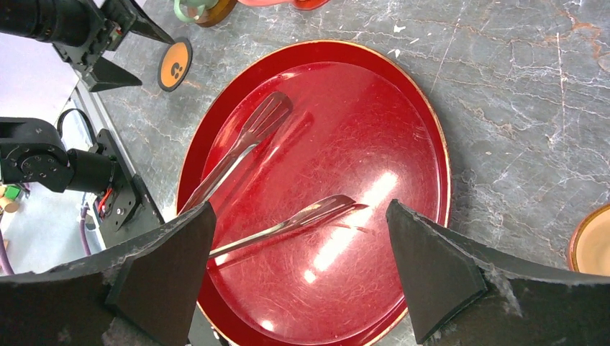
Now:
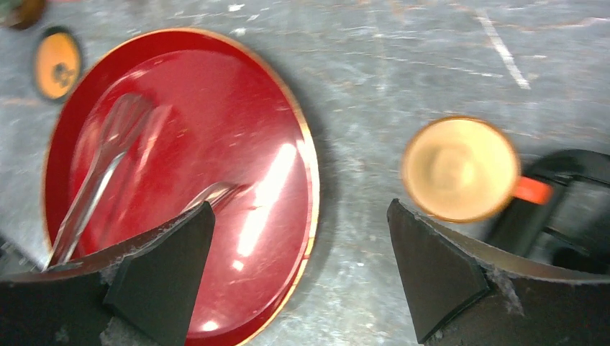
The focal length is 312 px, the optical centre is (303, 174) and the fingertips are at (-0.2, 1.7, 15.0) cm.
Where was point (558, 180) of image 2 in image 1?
out of view
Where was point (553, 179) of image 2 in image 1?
out of view
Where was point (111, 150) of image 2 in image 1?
[248, 138]
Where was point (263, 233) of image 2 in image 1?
[366, 259]
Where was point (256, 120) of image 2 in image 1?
[391, 142]
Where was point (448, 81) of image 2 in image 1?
out of view
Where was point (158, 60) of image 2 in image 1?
[310, 67]
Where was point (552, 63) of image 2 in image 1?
out of view
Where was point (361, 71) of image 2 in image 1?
[529, 116]
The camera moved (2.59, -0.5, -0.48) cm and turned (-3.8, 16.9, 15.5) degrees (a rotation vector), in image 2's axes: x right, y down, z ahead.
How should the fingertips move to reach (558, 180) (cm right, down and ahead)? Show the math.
Match in image 1: out of view, so can't triangulate
Estimated depth ≈ 19.5 cm
Right of the camera ≈ 16.2 cm
Down from the camera ≈ 0.4 cm
From the fingertips = (right, down, depth) - fingertips = (16.2, 0.4, 19.5) - (-0.2, 1.7, 15.0) = (16.4, -1.3, 4.5) cm
Between the fingers? no
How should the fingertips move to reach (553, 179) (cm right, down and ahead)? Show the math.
Match in image 1: out of view, so can't triangulate
Estimated depth ≈ 19.7 cm
Right of the camera ≈ 16.0 cm
Down from the camera ≈ 0.4 cm
From the fingertips = (right, down, depth) - fingertips = (16.0, 0.4, 19.7) - (-0.2, 1.7, 15.0) = (16.2, -1.3, 4.7) cm
Between the fingers? no
